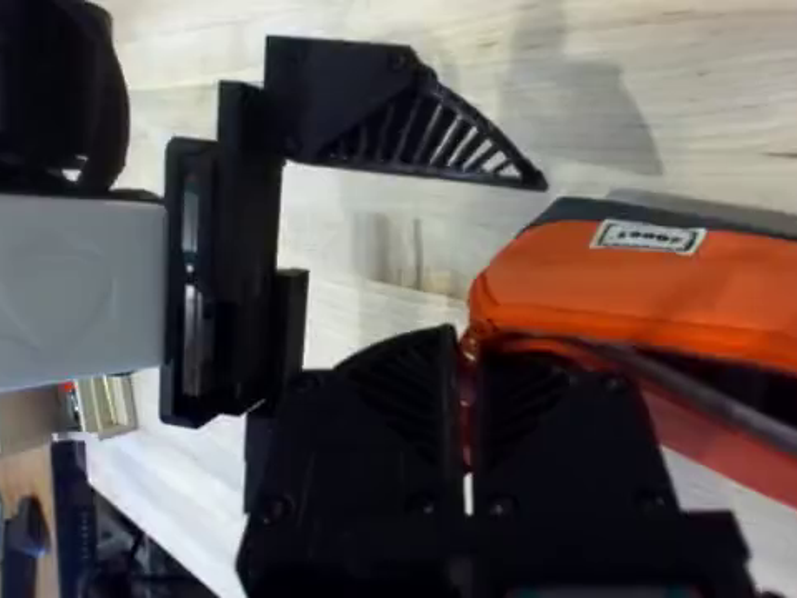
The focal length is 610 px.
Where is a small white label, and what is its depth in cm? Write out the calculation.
Pixel: (621, 233)
Opposite edges: (597, 233), (701, 241)
Span in the image = sqrt((701 - 597)^2 + (241 - 233)^2) = 104 px
Actual span ≈ 3.7 cm
Depth = focal length * actual span / span in the image = 610 * 3.7 / 104 = 21.7 cm
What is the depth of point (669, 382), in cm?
19.5
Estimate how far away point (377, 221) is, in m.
0.408
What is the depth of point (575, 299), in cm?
20.1
